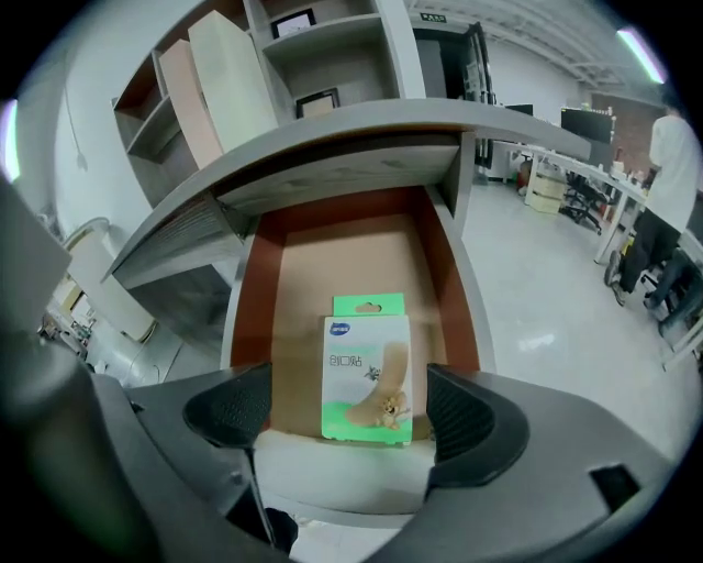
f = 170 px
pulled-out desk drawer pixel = x=287, y=298
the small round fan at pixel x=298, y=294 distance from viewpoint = Not found.
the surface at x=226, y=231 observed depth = 14 centimetres.
